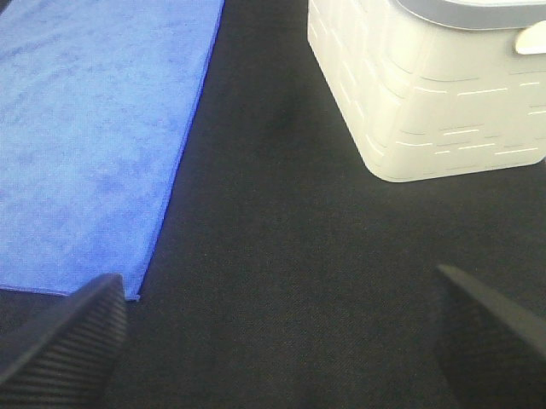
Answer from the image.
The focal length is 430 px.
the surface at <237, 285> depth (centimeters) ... 38.2
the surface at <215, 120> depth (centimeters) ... 52.1
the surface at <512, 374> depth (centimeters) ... 8.3
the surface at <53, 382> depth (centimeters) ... 8.3
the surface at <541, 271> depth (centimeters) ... 40.0
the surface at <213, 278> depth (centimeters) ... 38.6
